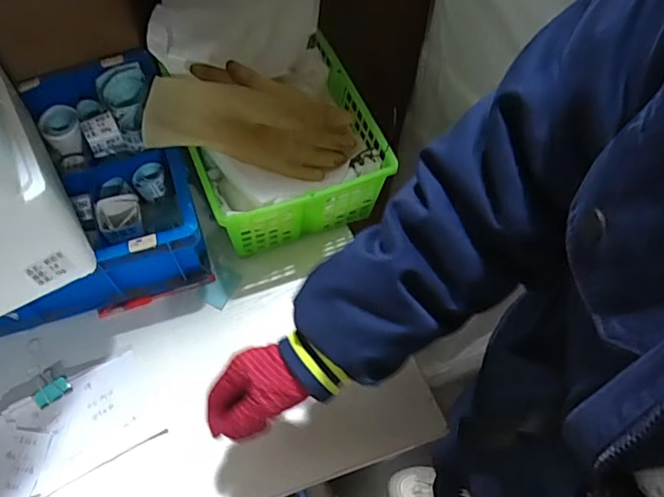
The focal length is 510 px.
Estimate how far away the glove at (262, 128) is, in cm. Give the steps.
Endpoints: (148, 95), (356, 142)
Real span ≈ 26.3 cm
Span in the image = √((356 − 148)² + (142 − 95)²) = 213 px
Depth = focal length × real span ÷ span in the image = 510 × 26.3 ÷ 213 = 63.0 cm
